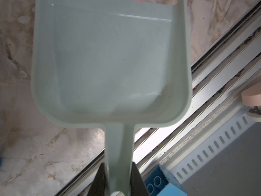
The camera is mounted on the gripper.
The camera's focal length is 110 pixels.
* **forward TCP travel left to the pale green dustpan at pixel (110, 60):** 4.6 cm
